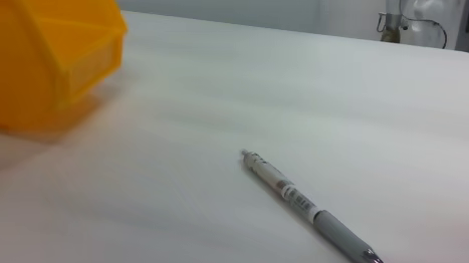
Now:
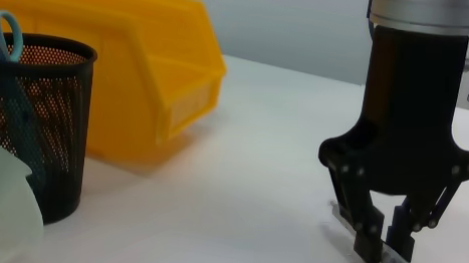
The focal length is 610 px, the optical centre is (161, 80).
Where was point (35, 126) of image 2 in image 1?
out of view
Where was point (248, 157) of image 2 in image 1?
[157, 111]
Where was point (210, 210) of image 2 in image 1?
[119, 169]
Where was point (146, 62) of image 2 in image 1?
[36, 27]
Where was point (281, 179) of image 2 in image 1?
[190, 129]
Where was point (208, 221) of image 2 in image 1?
[117, 180]
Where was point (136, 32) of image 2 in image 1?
out of view
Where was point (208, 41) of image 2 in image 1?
out of view
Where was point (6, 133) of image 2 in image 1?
out of view
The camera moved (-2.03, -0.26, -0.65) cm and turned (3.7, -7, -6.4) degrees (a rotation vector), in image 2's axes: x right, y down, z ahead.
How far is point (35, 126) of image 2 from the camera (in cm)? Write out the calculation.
Same point in image 1: out of view, so can't triangulate
Depth: about 36.3 cm
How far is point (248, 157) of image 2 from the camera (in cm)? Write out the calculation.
Same point in image 1: (157, 111)
Lens distortion: small
Corrected for the turn = (157, 111) rotated by (-3.7, 7, 6.4) degrees = (226, 155)
Parallax in x = 226 - 248 = -22 px
Pixels from centre = 226 - 161 = 65 px
Depth = (focal length * move right - pixels from centre * move ahead) / parallax = (610 * (-2.03) - 65 * (-0.65)) / (-22) = (-1238.3 - (-42.25)) / (-22) = -1196.05 / (-22) = 54.4 cm
